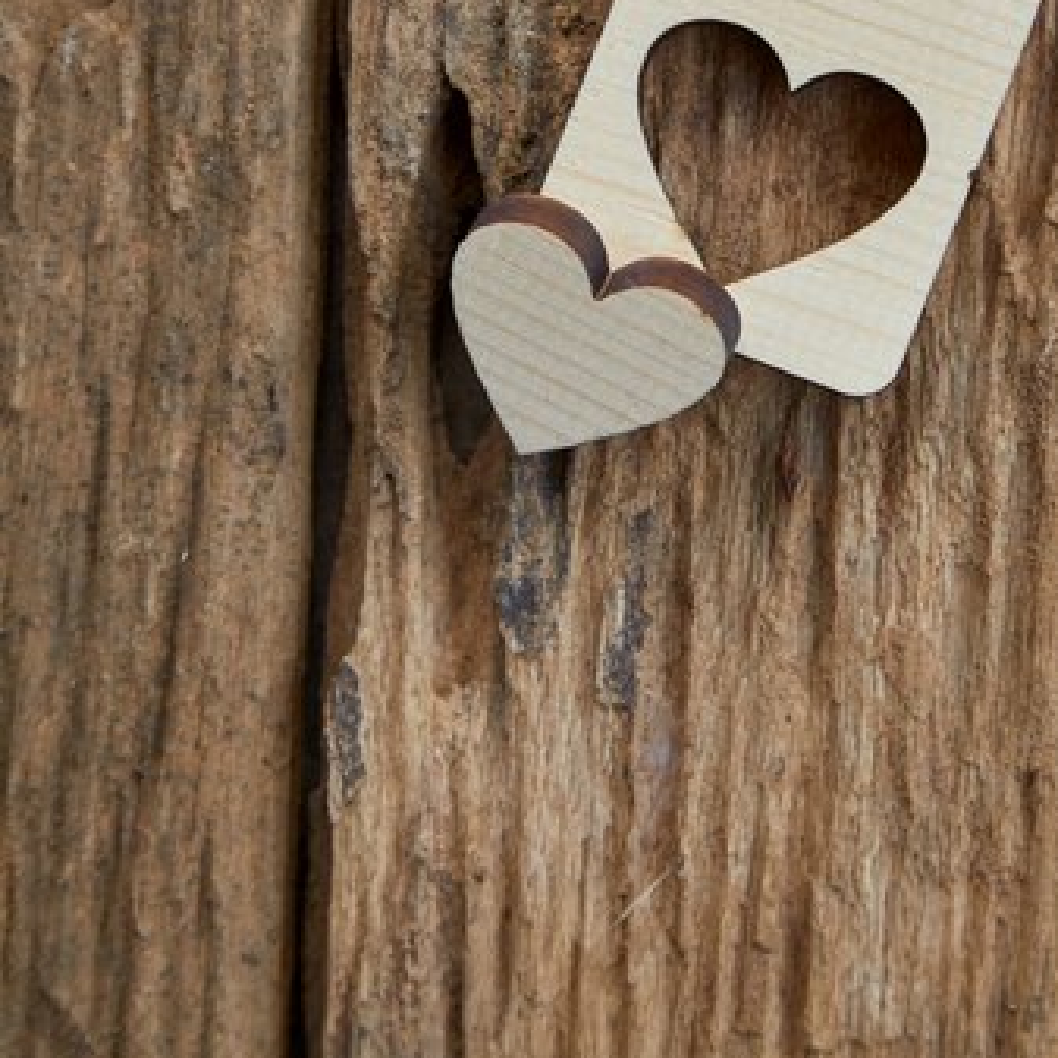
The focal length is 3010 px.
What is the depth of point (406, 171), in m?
0.34
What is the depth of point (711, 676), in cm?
33.8
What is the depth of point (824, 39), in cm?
33.1
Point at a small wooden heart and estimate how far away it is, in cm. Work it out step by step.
Pixel: (582, 328)
Edges: (456, 271), (714, 384)
Size in pixels = sqrt((714 - 456)^2 + (384 - 271)^2) = 282 px
Actual size: about 3.0 cm
Distance from the camera = focal length * actual size / size in pixels = 3010 * 3.0 / 282 = 32.0 cm
